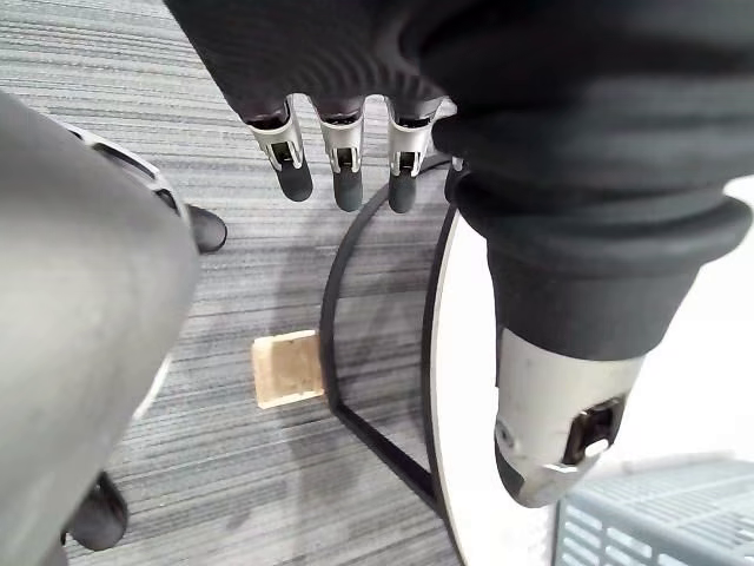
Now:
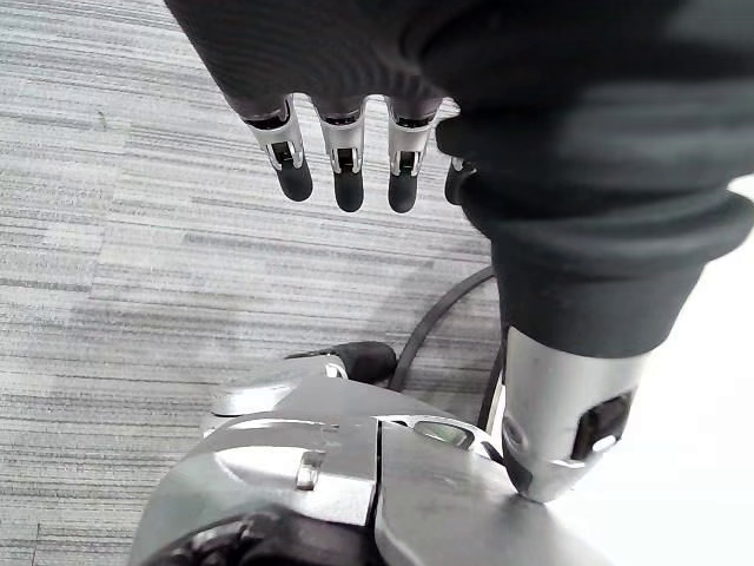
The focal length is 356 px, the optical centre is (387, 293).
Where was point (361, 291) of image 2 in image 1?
[282, 207]
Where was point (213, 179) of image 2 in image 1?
[75, 84]
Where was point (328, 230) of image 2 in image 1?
[233, 141]
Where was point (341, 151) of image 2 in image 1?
on the gripper
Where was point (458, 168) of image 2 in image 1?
on the gripper
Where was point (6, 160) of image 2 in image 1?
out of view
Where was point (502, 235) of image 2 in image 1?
on the gripper
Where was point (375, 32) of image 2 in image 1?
on the gripper
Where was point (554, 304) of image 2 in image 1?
on the gripper
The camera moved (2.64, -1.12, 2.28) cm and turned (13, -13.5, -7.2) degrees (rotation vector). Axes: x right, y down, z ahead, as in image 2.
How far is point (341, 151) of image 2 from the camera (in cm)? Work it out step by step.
Same point in image 1: it moves with the camera, so can't triangulate
Depth by eye ~ 16.5 cm
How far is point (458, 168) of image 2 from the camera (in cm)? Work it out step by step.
Same point in image 1: it moves with the camera, so can't triangulate
Depth by eye ~ 17.2 cm
